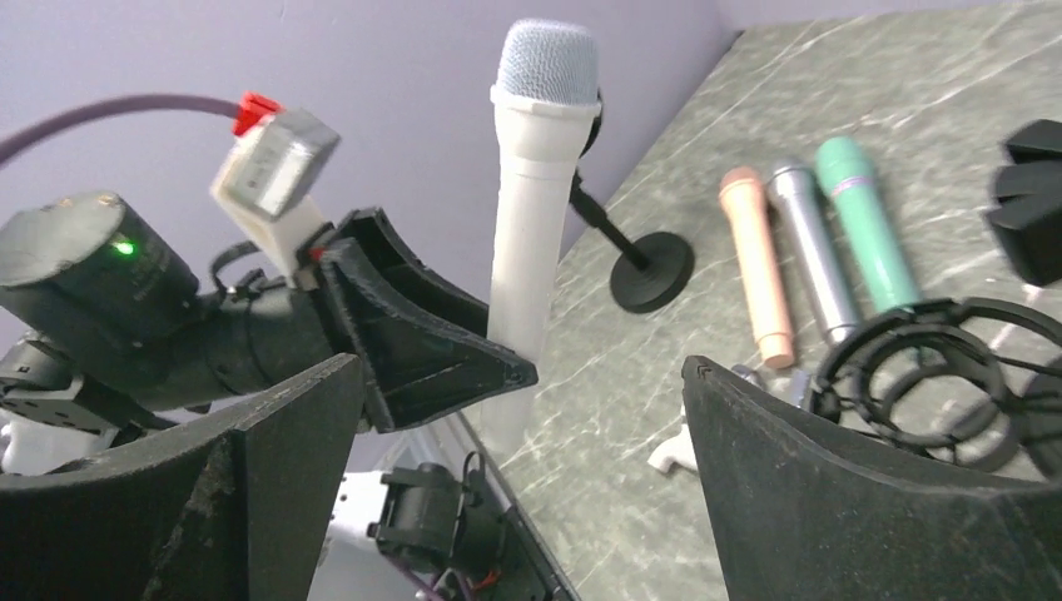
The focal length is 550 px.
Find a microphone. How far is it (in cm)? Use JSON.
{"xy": [743, 199], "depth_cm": 56.3}
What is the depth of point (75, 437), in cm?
30.1
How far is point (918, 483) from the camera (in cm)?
6.1
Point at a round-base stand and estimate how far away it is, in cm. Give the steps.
Pixel: (646, 288)
Edge pixels: (618, 305), (684, 240)
Size in pixels = √((684 - 618)² + (305 - 240)²) = 93 px
Real size ≈ 10.7 cm
Distance = focal length × real size / size in pixels = 550 × 10.7 / 93 = 63.3 cm
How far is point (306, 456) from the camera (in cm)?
11.4
